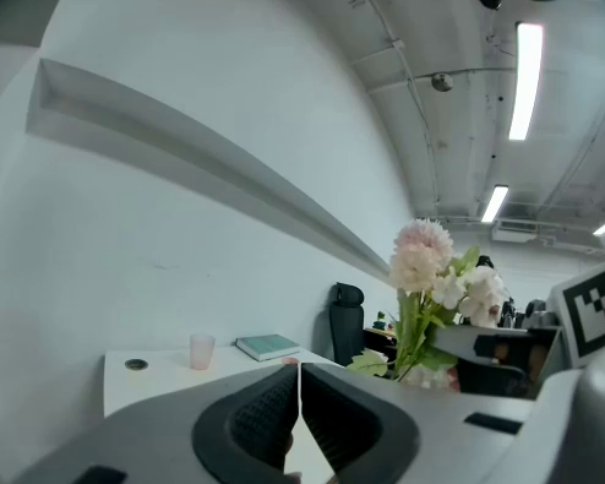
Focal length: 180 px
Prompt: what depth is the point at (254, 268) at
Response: Depth: 0.83m.

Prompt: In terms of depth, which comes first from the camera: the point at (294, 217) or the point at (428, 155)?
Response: Pretty sure it's the point at (294, 217).

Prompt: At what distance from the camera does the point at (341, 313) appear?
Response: The point at (341, 313) sits about 1.23m away.

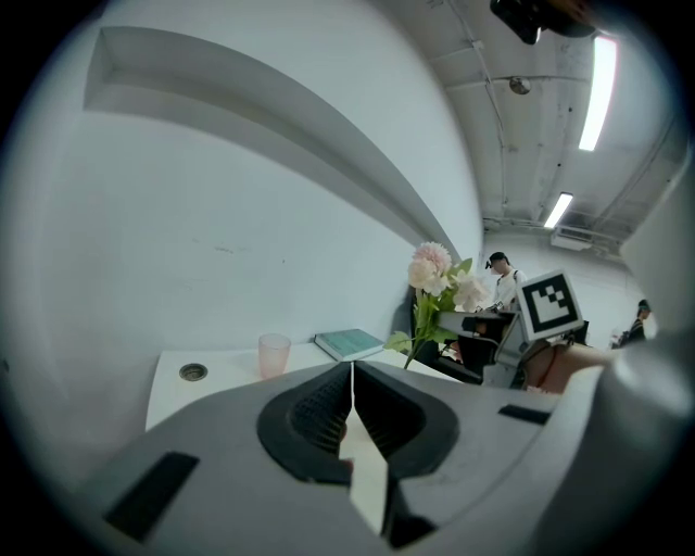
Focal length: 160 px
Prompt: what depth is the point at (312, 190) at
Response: Depth: 0.52m.

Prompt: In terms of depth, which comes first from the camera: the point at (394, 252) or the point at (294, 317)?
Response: Pretty sure it's the point at (294, 317).

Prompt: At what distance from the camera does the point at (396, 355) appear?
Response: The point at (396, 355) sits about 0.64m away.

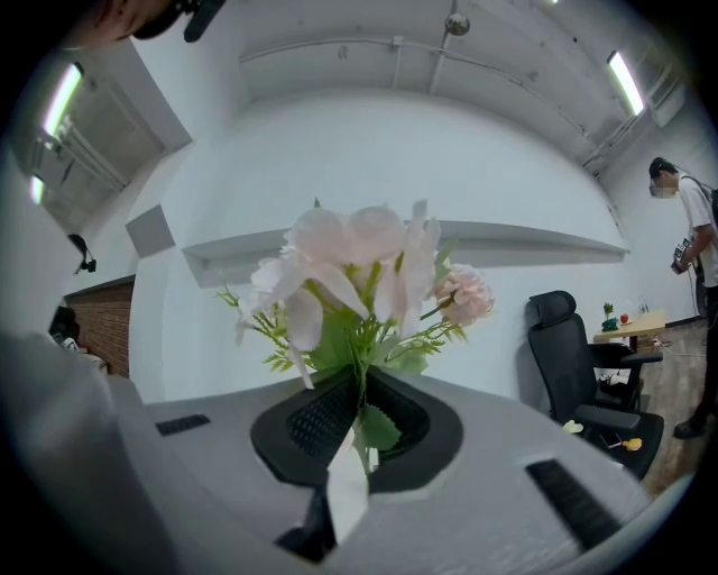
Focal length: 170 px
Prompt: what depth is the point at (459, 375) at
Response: Depth: 0.61m.

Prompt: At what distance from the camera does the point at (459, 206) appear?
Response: The point at (459, 206) sits about 0.65m away.

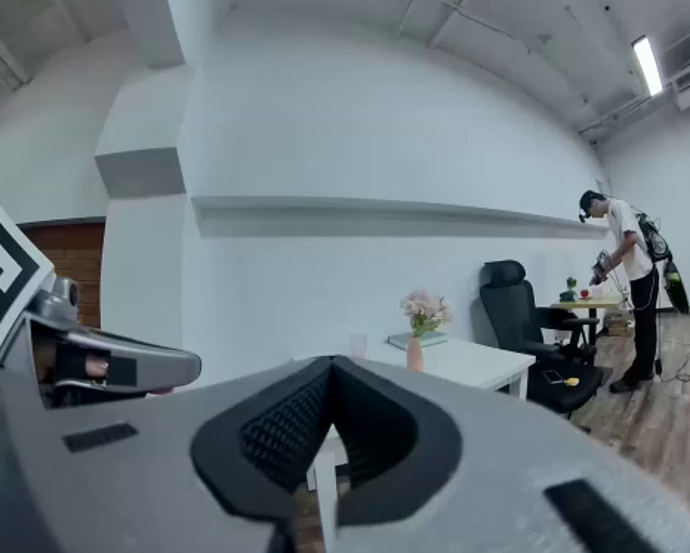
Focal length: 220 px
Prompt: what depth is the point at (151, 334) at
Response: Depth: 0.72m.

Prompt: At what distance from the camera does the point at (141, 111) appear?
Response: The point at (141, 111) sits about 0.59m away.

